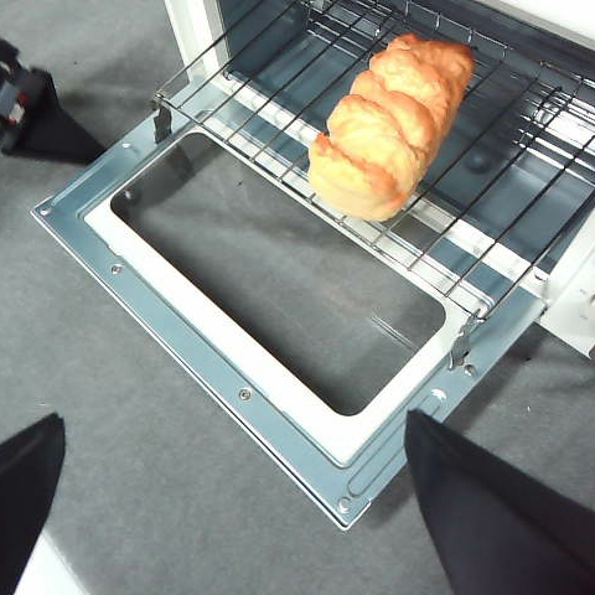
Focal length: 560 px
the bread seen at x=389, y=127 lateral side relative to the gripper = right
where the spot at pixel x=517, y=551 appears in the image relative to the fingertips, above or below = below
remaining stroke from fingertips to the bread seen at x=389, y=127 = 181 millimetres
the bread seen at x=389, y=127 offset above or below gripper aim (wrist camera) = up by 50 millimetres
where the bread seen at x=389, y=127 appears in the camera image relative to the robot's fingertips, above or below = above
